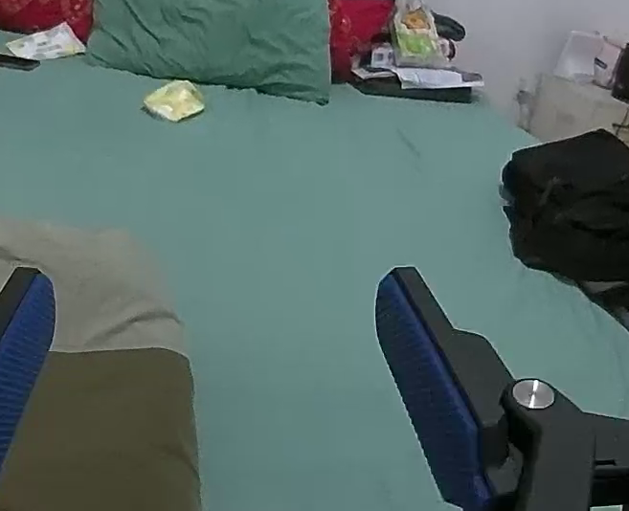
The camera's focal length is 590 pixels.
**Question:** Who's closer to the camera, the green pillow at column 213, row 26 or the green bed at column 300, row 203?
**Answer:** the green bed

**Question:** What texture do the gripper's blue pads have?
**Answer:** Fine ridges

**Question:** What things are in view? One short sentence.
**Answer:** A bed with pillows, a small yellow packet, a beige and brown cloth, a pile of black fabric, some papers and a gripper are in view.

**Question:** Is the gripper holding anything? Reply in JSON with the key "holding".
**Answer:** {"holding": false}

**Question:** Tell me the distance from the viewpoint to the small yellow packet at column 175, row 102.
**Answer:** 42.3 inches

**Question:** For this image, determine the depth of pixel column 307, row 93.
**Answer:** 51.7 inches

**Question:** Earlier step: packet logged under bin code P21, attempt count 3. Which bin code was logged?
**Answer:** P21

